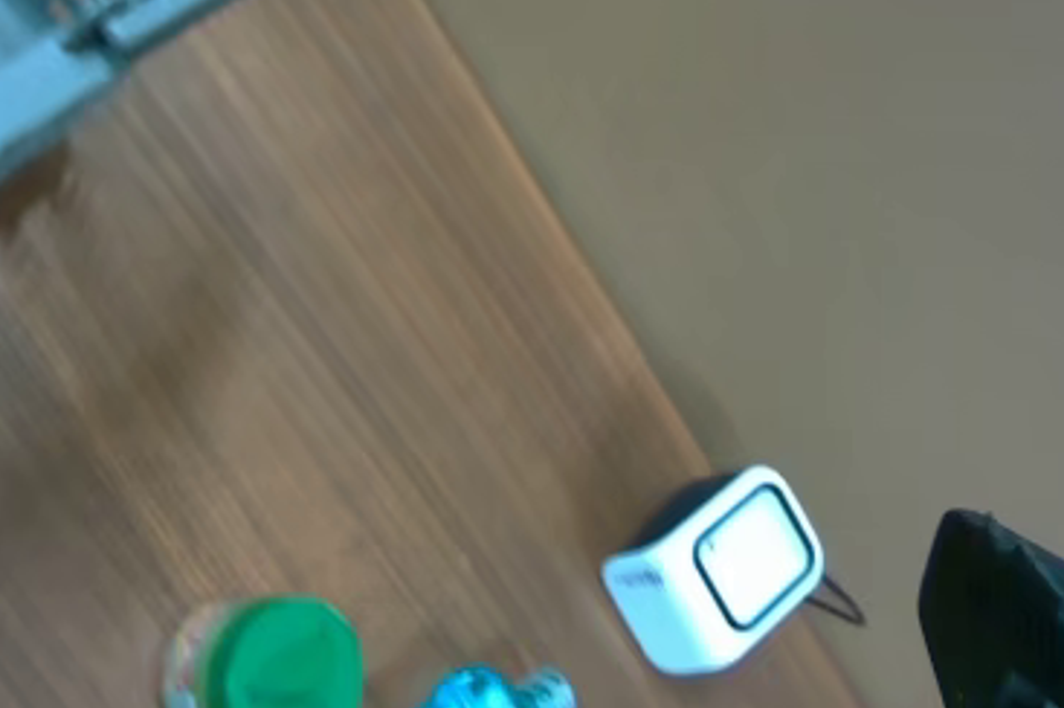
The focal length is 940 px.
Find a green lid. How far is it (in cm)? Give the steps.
Location: (285, 665)
Edge pixels: (204, 674), (360, 674)
Apparent size = 360 - 204 = 156 px
Real size: about 6.9 cm
Depth = focal length * real size / apparent size = 940 * 6.9 / 156 = 41.6 cm
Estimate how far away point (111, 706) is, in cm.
43.4
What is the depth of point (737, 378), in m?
0.698
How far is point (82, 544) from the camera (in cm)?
45.0
